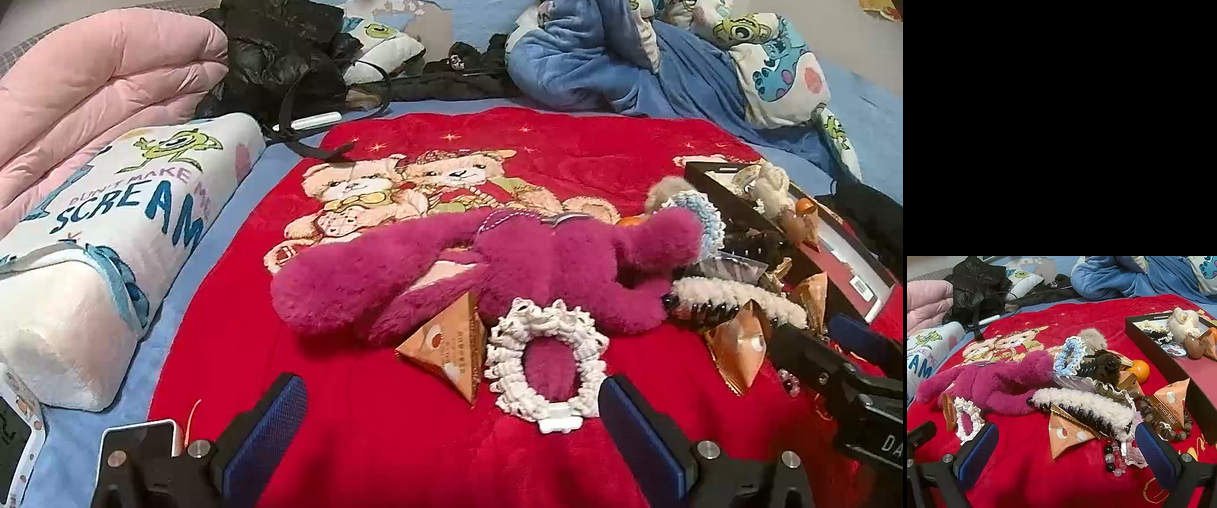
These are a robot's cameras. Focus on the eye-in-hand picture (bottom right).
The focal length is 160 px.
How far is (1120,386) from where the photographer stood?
16.5 cm

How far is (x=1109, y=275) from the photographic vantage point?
2.088 ft

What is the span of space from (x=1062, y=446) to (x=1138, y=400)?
0.10 meters

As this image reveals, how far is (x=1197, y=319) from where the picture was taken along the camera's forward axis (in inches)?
9.22

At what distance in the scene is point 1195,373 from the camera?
0.19m

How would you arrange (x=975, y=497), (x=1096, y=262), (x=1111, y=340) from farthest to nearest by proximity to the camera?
1. (x=1096, y=262)
2. (x=1111, y=340)
3. (x=975, y=497)

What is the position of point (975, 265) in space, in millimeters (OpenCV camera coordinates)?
(-651, -848, 825)

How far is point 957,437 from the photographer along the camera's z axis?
7.56 inches

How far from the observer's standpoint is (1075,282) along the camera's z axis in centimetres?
69.7

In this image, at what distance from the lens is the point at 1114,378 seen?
158 mm

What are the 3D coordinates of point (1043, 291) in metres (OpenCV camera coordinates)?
(-0.116, -0.561, 0.889)

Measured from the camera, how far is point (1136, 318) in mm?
328

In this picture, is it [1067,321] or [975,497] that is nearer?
[975,497]

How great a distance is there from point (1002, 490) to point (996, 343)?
41.8 cm

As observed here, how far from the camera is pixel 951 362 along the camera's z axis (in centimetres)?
41.8

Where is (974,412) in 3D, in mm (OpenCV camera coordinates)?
(-116, 41, 188)

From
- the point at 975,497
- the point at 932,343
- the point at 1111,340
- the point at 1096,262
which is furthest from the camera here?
the point at 1096,262

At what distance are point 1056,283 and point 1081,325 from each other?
68.5cm

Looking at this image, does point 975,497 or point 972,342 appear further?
point 972,342

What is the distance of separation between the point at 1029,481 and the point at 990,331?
580 mm

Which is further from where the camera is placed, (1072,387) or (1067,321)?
(1067,321)

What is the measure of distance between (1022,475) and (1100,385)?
5.02 inches

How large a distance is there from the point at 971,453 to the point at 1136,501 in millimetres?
137
